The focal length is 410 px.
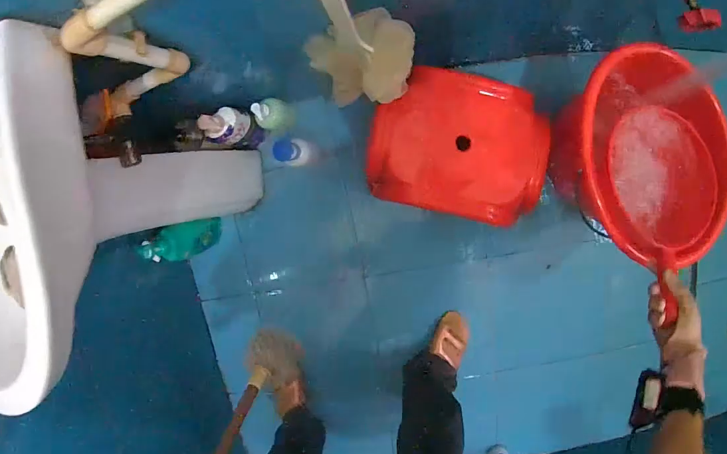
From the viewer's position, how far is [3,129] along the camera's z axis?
220 millimetres

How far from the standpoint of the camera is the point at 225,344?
1.072 m

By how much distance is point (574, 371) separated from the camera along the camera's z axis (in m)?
0.872

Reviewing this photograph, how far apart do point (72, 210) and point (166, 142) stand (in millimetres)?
534

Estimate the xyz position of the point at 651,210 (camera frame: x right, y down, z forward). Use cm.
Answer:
(44.7, -4.0, 51.1)

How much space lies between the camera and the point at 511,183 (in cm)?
70.4

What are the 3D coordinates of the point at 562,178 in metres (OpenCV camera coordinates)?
(0.480, -0.125, 0.886)

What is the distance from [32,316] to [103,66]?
15.08 inches

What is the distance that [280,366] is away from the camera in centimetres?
60.0

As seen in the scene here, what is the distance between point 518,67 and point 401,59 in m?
0.478

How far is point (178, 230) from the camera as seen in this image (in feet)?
2.668

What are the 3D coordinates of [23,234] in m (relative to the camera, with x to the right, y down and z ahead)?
(-0.258, -0.002, 0.232)

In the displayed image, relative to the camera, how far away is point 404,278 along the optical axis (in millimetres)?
990

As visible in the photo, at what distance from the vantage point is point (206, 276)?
1021mm

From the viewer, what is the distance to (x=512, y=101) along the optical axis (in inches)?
27.89
